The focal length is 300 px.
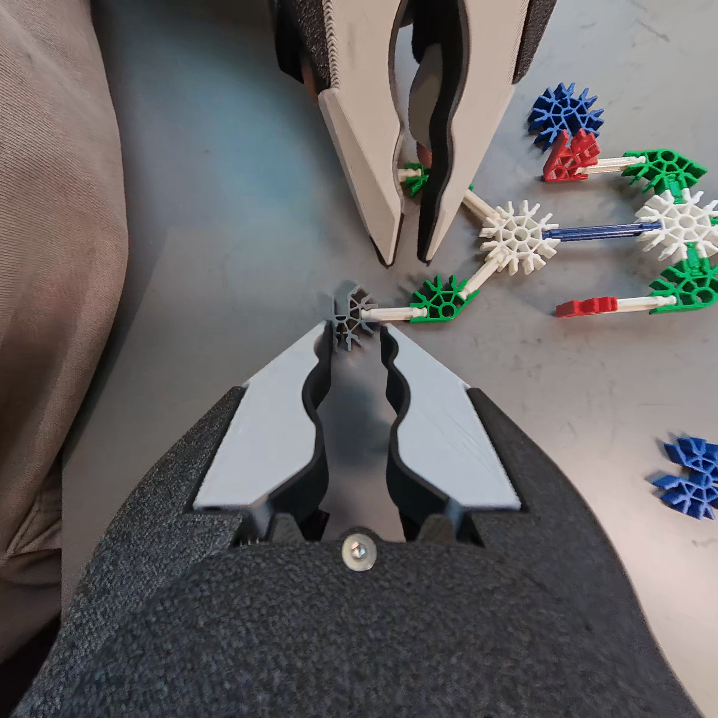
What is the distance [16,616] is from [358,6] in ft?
0.992

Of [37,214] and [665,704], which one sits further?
[37,214]

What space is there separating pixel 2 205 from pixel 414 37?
163mm

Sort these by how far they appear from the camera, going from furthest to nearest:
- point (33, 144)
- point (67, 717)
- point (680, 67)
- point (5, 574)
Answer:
point (680, 67) > point (5, 574) > point (33, 144) > point (67, 717)

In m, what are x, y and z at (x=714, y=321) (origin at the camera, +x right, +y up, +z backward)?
(0.187, 0.020, -0.159)

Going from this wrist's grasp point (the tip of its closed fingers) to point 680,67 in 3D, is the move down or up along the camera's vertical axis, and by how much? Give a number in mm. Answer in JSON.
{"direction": "up", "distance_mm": 151}

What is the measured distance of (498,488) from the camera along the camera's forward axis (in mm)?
66

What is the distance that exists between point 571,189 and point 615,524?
0.578 ft

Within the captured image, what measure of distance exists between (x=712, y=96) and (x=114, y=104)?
334mm

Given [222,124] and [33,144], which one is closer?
[33,144]

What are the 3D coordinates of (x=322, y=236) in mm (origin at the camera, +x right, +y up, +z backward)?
(-20, 66, -162)

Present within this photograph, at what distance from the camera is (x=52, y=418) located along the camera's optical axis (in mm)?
138

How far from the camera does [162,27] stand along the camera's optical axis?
17.2 cm

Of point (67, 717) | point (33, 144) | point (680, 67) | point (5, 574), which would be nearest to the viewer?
point (67, 717)

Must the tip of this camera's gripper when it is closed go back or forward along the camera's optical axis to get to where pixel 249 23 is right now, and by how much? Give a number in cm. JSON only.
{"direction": "forward", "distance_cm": 2.0}

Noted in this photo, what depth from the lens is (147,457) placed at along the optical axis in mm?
151

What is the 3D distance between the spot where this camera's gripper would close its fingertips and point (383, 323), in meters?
0.015

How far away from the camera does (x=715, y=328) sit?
159 millimetres

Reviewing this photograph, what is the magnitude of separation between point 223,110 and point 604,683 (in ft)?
0.808

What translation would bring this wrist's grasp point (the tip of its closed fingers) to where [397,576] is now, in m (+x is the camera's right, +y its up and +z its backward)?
(0.006, -0.050, 0.104)

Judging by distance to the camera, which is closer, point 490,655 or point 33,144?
point 490,655

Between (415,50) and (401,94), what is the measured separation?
0.054 meters

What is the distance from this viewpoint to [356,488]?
0.151 meters

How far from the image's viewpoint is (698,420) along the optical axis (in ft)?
0.507

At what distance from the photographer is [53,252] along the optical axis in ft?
0.404

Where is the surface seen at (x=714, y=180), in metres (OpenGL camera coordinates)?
(0.195, 0.098, -0.165)

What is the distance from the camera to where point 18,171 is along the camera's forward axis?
10.6cm
